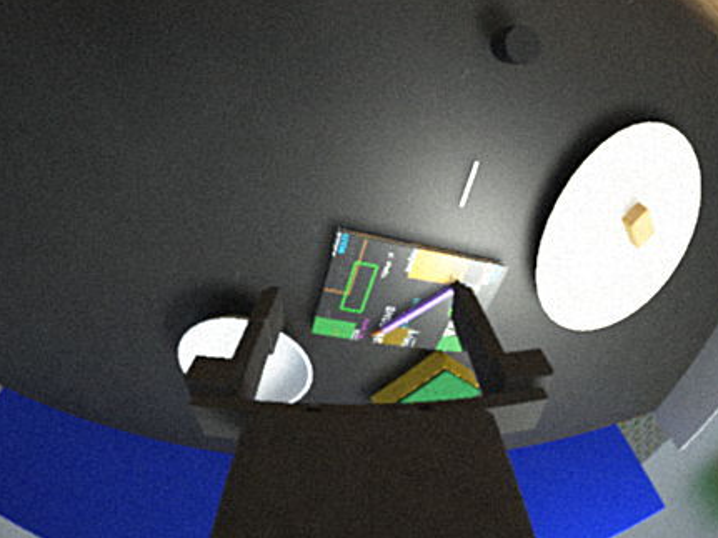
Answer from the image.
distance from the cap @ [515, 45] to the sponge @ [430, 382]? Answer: 34.3 cm.
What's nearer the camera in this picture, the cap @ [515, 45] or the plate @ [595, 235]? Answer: The cap.
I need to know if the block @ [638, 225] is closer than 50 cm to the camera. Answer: Yes.
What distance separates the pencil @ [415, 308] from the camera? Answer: 35.4 cm.
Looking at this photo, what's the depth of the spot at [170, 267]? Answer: 33.3 cm.
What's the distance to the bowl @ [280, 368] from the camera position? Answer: 40.8 cm.
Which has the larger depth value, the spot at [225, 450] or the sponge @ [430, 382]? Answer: The spot at [225, 450].
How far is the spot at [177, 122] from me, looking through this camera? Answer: 25.9 cm.
